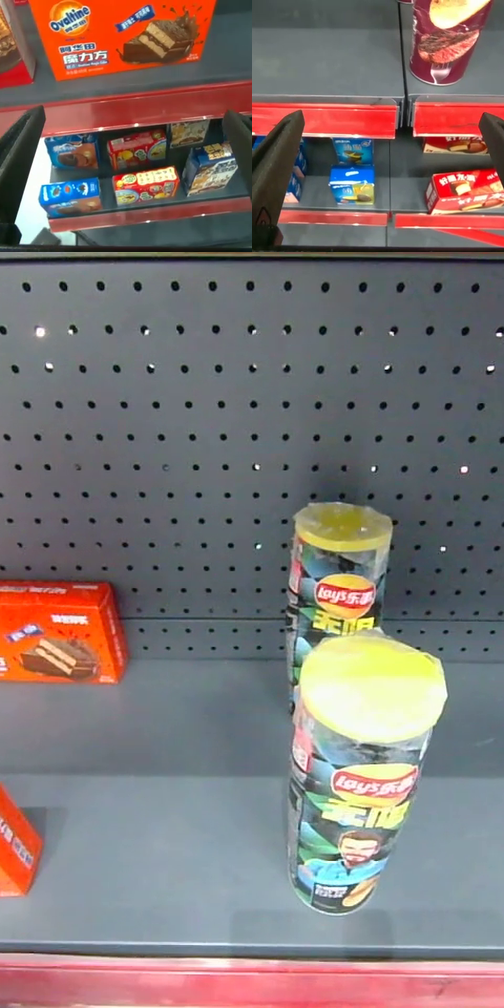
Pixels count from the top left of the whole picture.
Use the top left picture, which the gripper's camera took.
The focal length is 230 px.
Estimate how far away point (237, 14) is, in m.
0.345
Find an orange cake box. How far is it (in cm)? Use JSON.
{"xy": [122, 35], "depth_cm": 23.6}
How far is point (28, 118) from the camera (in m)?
0.109
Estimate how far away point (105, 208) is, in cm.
57.5
